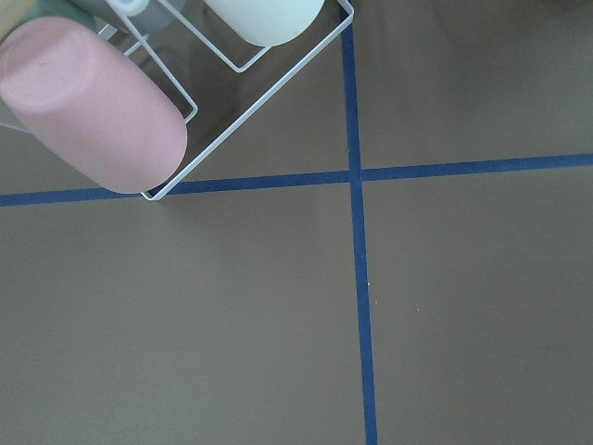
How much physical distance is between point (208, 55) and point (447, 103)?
0.202 meters

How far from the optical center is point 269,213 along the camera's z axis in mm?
362

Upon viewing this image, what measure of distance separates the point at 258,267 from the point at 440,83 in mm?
213

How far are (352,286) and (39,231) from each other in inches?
10.80

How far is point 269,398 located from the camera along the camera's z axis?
0.369 meters

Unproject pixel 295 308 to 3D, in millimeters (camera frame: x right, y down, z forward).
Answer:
(-2, 70, 364)

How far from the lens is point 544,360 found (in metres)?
0.355

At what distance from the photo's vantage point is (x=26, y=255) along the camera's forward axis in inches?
14.76

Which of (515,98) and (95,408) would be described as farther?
(95,408)

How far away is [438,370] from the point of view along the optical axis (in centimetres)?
36.0

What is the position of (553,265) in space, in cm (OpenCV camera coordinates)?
(21.0, 3.3, 35.2)

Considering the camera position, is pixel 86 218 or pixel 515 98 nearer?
pixel 515 98

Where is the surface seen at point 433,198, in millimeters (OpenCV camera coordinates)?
(112, -22, 355)

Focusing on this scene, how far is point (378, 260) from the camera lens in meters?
0.359

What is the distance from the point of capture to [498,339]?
1.169 feet

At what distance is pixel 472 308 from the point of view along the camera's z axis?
35.7 centimetres

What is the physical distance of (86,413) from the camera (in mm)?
378

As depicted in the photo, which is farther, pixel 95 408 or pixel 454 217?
pixel 95 408

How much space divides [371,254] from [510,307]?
12.2 cm

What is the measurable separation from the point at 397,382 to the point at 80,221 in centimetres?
30.3

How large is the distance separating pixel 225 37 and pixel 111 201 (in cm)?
16.8
